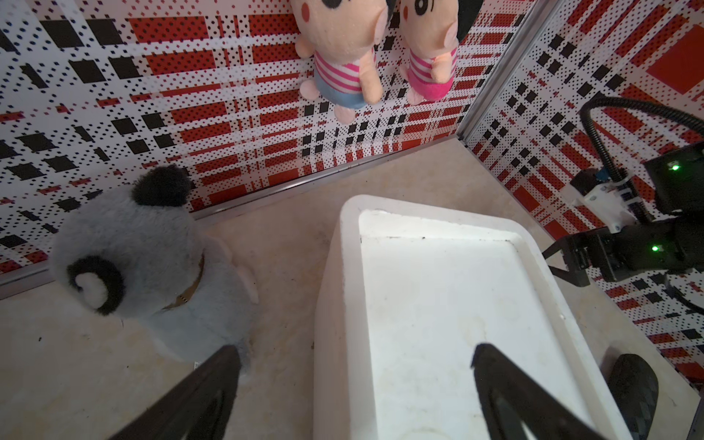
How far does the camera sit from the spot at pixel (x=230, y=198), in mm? approximately 519 mm
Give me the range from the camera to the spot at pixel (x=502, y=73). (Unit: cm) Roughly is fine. approximately 63 cm
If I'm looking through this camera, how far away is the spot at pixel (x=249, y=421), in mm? approximately 322 mm
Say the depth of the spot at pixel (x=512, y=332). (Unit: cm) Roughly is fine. approximately 20 cm
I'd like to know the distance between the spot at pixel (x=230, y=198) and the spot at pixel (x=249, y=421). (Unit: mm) approximately 369 mm
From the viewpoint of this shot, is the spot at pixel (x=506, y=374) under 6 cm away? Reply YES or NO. NO
